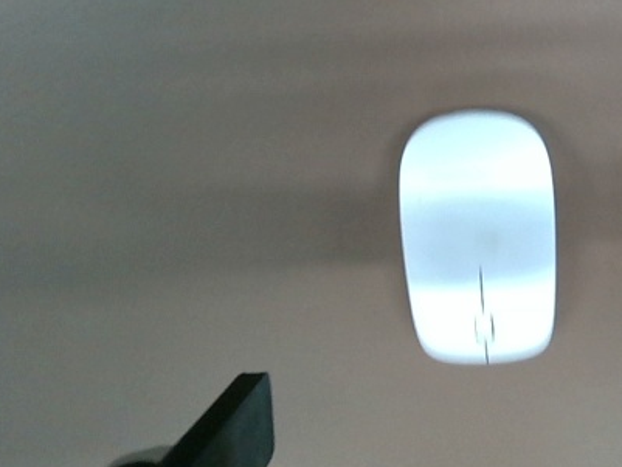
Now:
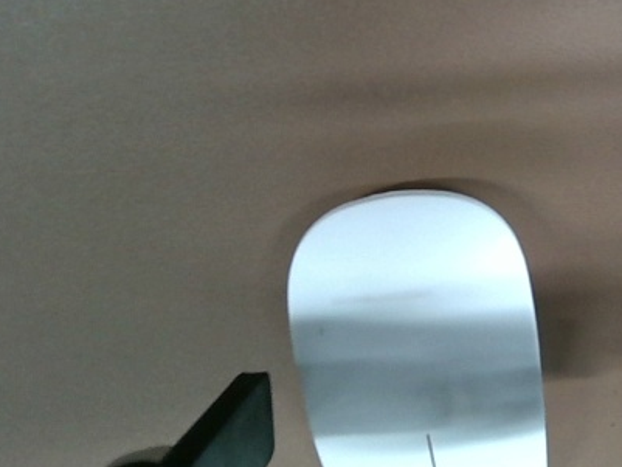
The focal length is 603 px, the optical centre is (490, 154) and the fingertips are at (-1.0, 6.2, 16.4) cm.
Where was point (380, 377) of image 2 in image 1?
[454, 232]
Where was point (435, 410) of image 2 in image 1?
[486, 254]
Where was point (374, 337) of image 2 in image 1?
[452, 205]
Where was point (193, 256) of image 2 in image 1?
[335, 153]
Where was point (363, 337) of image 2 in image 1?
[445, 204]
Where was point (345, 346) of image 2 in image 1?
[433, 209]
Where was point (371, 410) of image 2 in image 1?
[447, 253]
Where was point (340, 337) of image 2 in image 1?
[431, 203]
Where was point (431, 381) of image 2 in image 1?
[486, 232]
